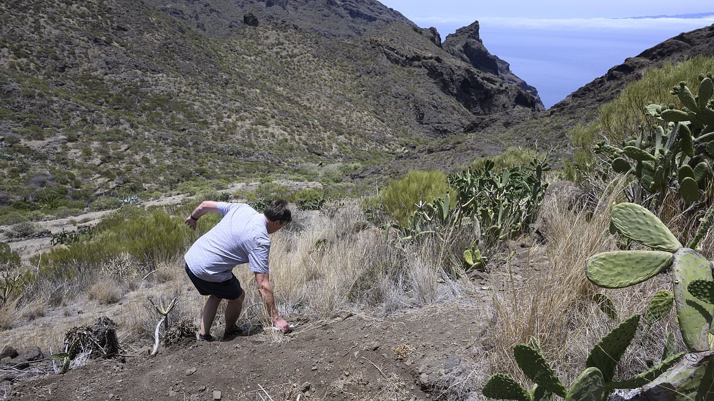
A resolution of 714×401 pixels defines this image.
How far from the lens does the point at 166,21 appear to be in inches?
1823

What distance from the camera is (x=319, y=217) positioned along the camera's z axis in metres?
8.21

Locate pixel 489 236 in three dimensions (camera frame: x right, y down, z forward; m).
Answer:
(1.40, 0.38, 4.22)

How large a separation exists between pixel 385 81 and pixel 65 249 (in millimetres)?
54807

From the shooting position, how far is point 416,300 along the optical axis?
11.3 feet

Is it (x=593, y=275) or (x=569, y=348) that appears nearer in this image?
(x=593, y=275)

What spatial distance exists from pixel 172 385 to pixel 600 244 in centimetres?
299

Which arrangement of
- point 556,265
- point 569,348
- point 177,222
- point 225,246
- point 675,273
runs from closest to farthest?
point 675,273
point 569,348
point 556,265
point 225,246
point 177,222

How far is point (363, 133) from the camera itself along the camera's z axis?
1658 inches

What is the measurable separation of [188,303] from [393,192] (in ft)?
11.5

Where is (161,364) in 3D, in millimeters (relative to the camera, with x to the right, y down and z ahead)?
(-1411, 1186, 2896)

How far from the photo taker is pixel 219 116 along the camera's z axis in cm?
3334

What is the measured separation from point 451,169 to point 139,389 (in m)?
15.3

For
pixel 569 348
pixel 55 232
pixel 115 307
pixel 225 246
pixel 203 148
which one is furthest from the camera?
pixel 203 148

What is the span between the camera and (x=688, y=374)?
50.1 inches

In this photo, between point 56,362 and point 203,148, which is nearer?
point 56,362

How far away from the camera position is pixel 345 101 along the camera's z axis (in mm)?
48875

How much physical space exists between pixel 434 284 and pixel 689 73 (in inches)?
176

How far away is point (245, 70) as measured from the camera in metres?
47.0

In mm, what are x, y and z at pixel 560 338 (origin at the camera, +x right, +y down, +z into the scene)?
(1072, 726, 2111)

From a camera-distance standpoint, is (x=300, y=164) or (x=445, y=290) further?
(x=300, y=164)

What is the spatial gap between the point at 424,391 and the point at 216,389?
50.0 inches

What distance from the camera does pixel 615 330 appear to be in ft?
4.60
